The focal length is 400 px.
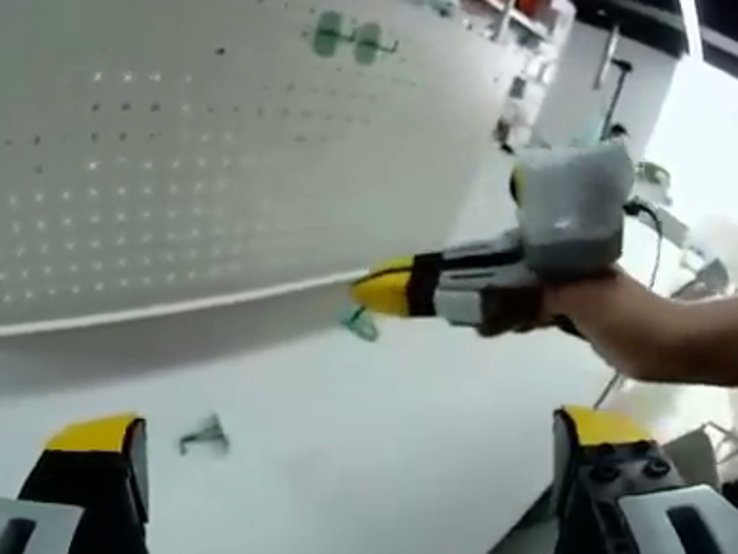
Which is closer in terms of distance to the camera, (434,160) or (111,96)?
(111,96)

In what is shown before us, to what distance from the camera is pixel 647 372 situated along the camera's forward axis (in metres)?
0.20

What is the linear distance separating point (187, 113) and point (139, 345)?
0.23m

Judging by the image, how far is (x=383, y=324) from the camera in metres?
0.52

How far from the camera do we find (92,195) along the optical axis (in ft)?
0.93

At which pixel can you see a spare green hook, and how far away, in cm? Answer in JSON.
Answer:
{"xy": [202, 436], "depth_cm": 31.0}

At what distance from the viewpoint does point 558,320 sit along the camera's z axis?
0.785 feet

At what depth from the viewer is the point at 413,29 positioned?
0.38m

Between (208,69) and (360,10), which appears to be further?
(360,10)

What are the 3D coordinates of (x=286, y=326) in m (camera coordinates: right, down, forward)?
(-0.095, 0.058, 0.461)

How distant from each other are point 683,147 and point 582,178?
5.50 metres

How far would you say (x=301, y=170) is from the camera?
0.41 m

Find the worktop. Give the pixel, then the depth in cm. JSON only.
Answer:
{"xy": [360, 450], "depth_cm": 35.2}

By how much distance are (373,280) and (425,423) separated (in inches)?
7.97

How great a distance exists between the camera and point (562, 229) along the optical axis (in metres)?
0.20

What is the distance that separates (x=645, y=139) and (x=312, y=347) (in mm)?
5482

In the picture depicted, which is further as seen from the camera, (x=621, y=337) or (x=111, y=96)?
(x=111, y=96)

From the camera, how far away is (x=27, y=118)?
0.21 meters

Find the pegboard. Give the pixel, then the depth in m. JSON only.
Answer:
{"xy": [189, 128], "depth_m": 0.307}

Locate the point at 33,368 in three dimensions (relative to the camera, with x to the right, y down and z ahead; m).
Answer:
(-0.315, 0.100, 0.280)
